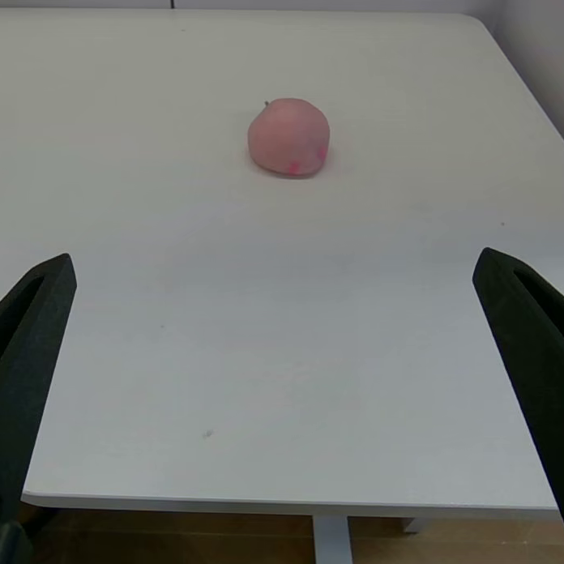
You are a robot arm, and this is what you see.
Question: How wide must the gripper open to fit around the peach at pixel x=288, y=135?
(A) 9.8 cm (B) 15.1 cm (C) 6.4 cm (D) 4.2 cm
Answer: C

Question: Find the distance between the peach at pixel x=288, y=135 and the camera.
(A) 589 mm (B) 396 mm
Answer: B

